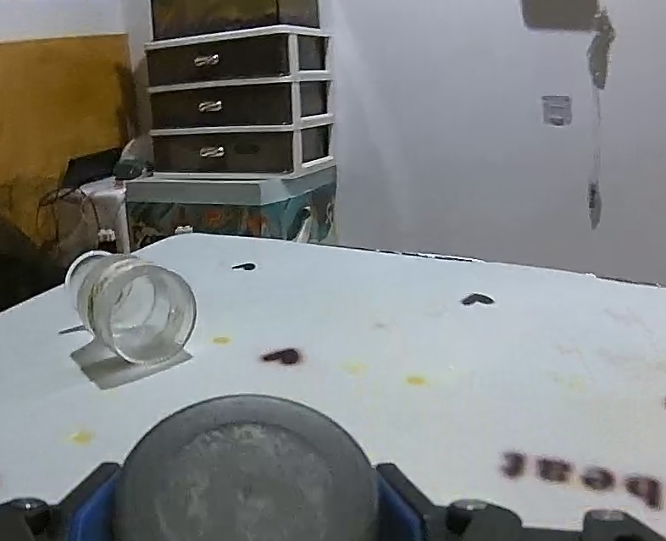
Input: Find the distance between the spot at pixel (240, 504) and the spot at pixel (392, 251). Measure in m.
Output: 1.258m
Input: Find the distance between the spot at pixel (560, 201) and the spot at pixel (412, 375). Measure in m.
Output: 0.867m
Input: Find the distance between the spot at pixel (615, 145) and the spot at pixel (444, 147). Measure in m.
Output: 0.344m
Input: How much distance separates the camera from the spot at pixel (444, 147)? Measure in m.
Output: 1.247m
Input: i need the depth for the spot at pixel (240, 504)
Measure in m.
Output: 0.105m
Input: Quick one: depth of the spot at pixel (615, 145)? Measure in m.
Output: 1.100m
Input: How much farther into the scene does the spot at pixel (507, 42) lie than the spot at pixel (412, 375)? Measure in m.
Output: 0.697m
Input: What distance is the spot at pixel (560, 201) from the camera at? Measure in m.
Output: 1.177m
